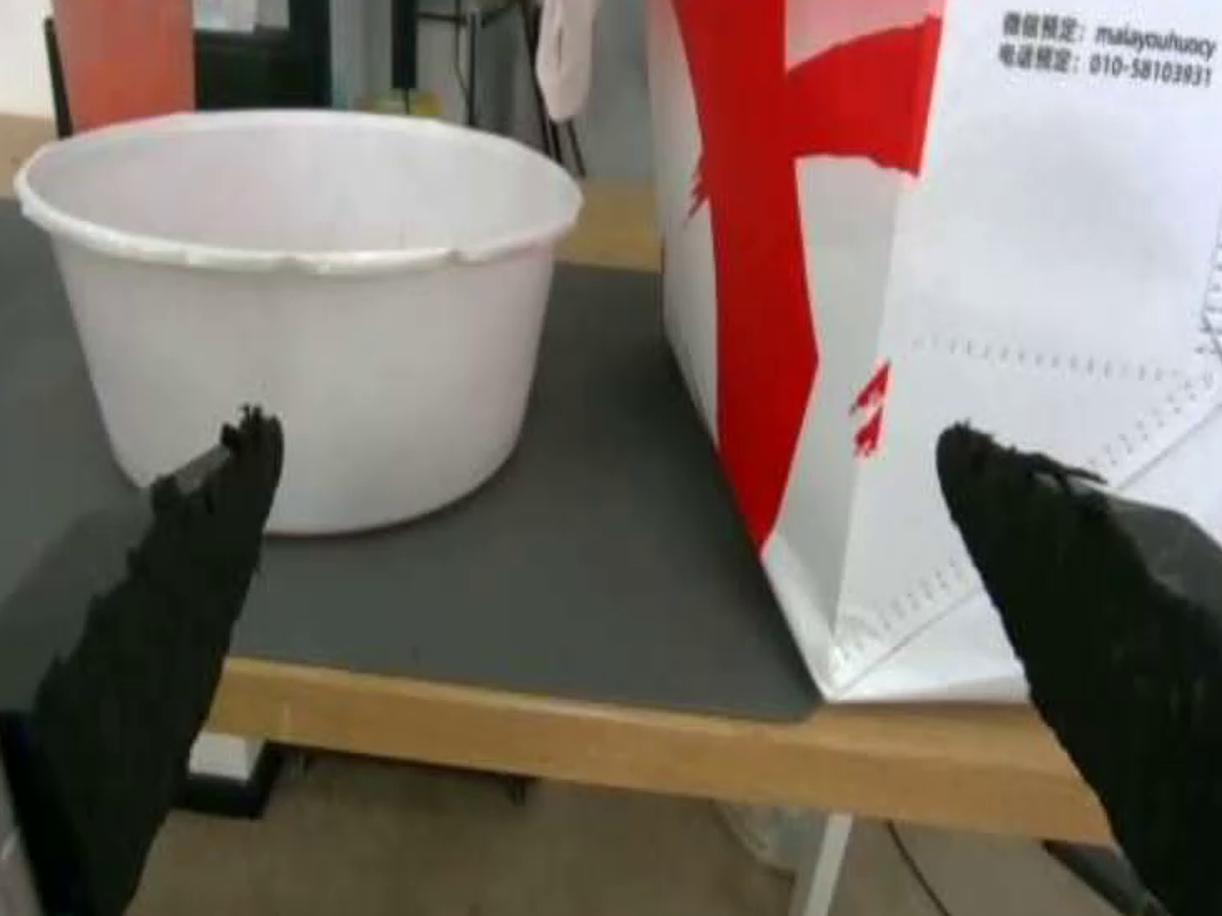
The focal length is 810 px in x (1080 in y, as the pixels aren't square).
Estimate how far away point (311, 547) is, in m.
0.329
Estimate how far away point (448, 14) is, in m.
1.874
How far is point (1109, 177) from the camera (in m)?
0.211
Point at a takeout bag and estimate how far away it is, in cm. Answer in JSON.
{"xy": [1015, 215], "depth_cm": 21.5}
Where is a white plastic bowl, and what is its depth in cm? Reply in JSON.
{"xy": [298, 308], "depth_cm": 27.2}
